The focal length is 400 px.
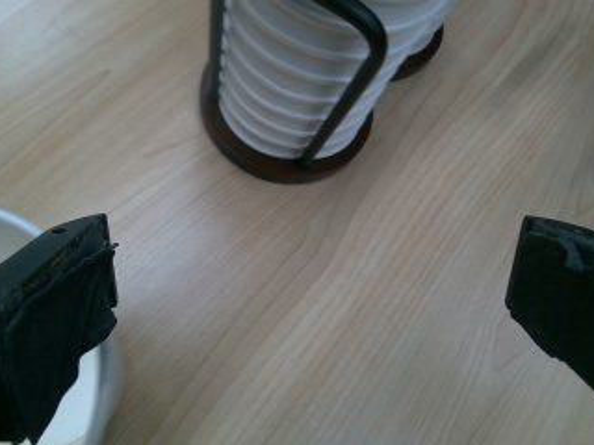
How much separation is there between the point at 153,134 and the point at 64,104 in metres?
0.05

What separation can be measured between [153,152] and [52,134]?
2.19 inches

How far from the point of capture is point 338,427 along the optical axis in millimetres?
199

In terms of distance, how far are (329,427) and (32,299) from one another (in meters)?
0.17

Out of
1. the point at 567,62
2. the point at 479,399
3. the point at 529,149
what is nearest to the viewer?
the point at 479,399

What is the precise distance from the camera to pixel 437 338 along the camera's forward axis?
22.6 cm

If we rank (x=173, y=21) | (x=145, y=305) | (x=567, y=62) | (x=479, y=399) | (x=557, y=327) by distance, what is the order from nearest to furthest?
(x=557, y=327), (x=145, y=305), (x=479, y=399), (x=173, y=21), (x=567, y=62)

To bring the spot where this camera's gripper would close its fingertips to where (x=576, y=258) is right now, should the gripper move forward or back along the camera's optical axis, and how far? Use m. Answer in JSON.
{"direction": "back", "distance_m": 0.039}

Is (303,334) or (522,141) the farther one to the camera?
(522,141)

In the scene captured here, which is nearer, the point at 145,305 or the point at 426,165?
the point at 145,305

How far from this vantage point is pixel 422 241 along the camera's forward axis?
24.4cm

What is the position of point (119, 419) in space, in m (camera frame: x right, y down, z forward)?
(-0.081, 0.091, 0.178)

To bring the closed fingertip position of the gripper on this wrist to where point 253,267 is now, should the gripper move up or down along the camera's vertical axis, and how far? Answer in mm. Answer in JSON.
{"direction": "down", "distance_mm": 22}

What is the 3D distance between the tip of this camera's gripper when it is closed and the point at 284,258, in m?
0.11

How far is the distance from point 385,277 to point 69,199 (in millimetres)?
177

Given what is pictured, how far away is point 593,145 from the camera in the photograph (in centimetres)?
30.3

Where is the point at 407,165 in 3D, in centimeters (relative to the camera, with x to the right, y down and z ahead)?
(6.9, -3.6, 26.0)

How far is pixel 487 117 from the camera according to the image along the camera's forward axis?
11.40 inches

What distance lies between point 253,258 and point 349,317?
6.1cm

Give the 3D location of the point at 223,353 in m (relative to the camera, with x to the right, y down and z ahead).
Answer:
(-0.037, 0.065, 0.198)

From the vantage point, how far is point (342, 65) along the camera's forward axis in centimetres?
15.5

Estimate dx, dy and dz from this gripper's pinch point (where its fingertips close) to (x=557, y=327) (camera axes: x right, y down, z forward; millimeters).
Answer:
(46, 17, -34)

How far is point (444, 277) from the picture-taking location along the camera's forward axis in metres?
0.24

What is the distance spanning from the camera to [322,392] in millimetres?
203

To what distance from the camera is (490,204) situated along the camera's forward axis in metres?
0.26

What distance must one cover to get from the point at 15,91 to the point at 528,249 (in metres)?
0.26

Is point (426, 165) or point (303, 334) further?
point (426, 165)
